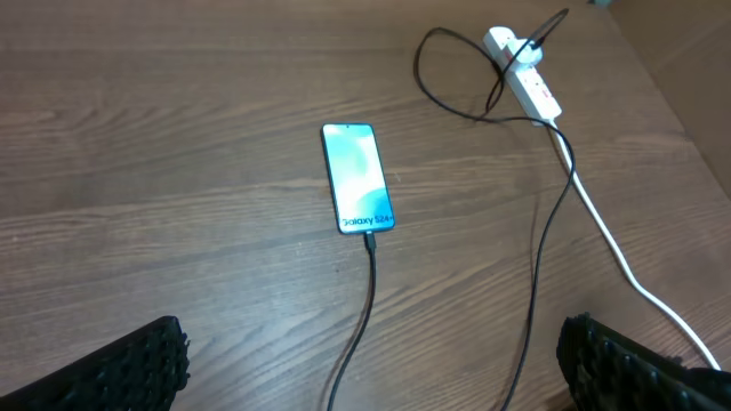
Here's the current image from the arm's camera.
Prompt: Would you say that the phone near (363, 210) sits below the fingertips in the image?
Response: no

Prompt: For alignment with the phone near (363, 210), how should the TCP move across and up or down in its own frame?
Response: left: 0.3 cm; down: 14.3 cm

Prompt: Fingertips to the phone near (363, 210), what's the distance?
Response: 38.4 cm

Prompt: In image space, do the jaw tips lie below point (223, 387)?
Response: no

